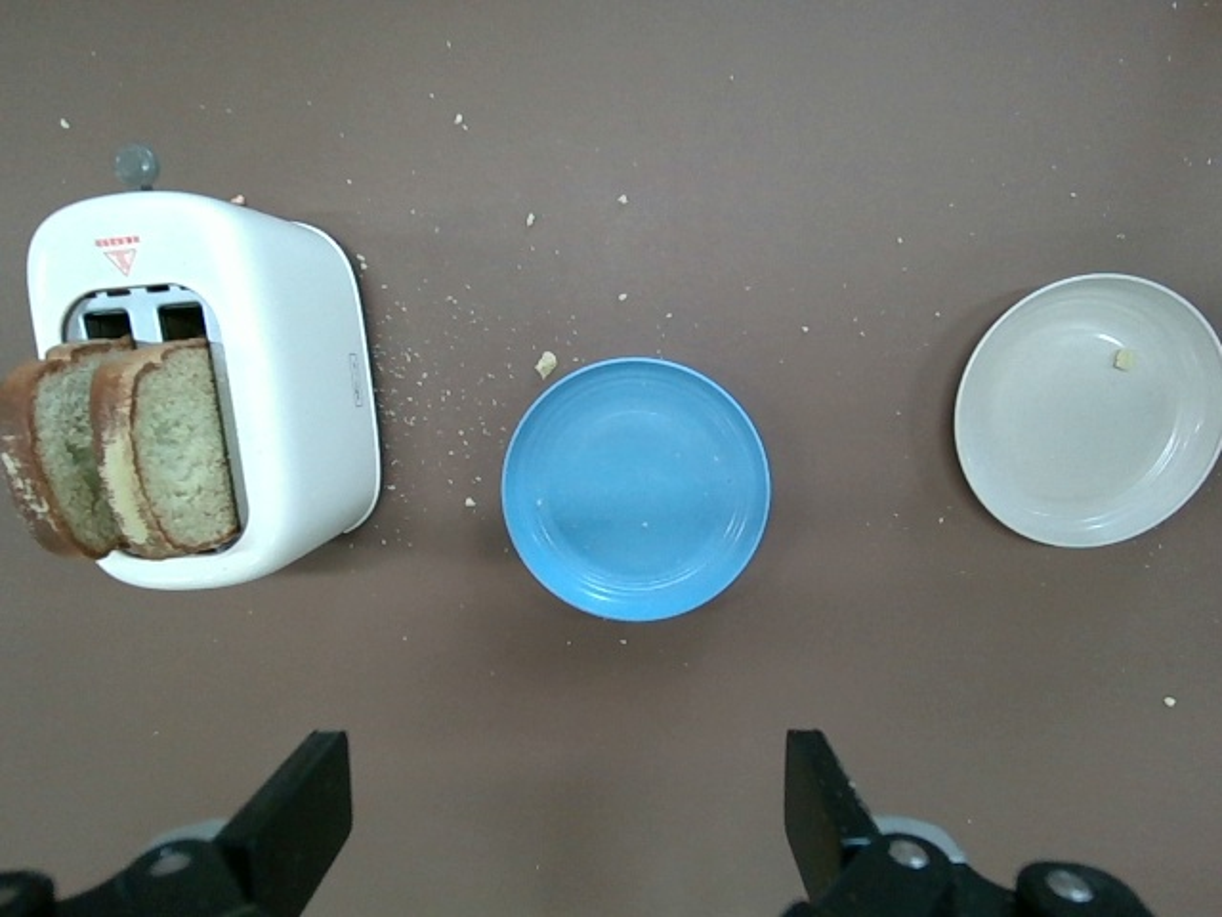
1. 10 cm wide hole, the blue plate pass or not
a) No
b) Yes
a
2. Next: the toaster or the blue plate, which is closer to the camera?
a) the blue plate
b) the toaster
b
